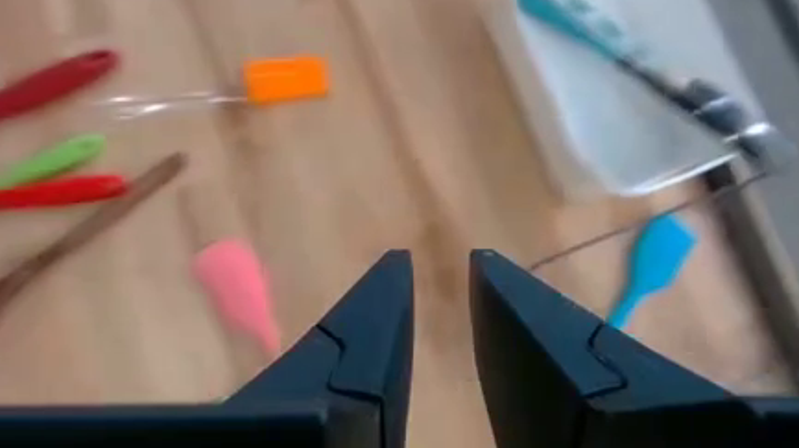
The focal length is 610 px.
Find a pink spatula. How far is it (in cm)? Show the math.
Location: (227, 266)
Endpoints: (221, 314), (269, 283)
Apparent size = √((269 - 221)² + (314 - 283)²) = 57 px
Physical size ≈ 3.8 cm
Distance = focal length × physical size / apparent size = 610 × 3.8 / 57 = 40.7 cm
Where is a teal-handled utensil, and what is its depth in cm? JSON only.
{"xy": [667, 240], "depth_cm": 47.6}
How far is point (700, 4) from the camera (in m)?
0.442
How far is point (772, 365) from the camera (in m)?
0.480
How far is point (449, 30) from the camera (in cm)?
49.1
